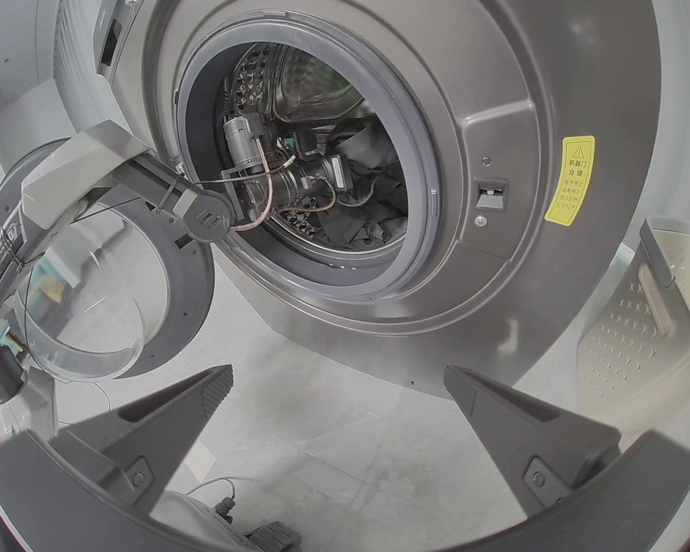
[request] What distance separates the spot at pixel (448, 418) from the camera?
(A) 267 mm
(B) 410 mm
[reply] (B) 410 mm
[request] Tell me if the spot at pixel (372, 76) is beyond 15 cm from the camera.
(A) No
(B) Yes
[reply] (A) No
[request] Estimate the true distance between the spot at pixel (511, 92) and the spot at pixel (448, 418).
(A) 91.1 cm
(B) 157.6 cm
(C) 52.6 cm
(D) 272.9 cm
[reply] (C) 52.6 cm
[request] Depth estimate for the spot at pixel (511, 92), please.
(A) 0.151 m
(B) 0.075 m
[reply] (B) 0.075 m
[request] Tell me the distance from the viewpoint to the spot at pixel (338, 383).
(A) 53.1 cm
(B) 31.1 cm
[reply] (A) 53.1 cm
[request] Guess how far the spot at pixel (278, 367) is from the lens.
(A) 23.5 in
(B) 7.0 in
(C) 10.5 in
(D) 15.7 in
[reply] (A) 23.5 in
